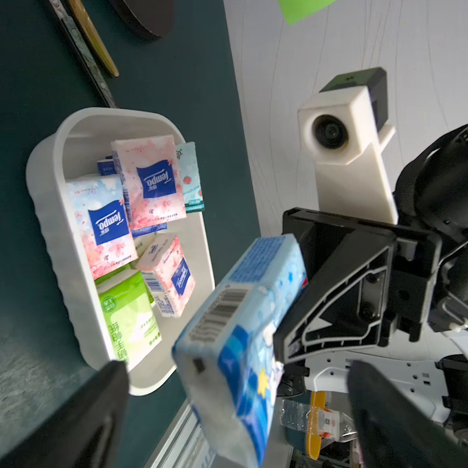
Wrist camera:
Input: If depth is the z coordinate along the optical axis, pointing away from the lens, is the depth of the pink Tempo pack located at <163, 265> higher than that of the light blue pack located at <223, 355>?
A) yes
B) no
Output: A
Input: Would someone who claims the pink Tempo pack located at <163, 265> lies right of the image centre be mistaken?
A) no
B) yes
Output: B
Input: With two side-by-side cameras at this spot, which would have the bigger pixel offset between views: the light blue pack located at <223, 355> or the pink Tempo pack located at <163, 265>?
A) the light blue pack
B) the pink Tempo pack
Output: A
